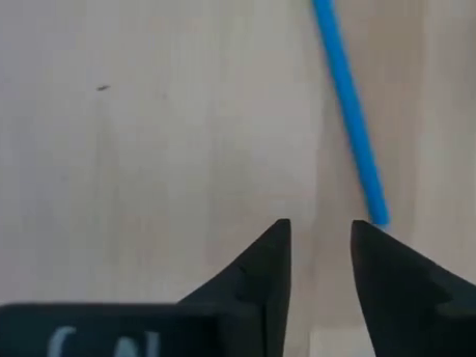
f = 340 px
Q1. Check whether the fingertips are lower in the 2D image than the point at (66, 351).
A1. no

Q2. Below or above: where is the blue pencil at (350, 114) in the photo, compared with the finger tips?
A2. above

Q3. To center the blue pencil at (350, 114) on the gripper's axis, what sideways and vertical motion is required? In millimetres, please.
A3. 19 millimetres right, 32 millimetres up

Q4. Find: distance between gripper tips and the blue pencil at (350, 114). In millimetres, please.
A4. ~69 millimetres

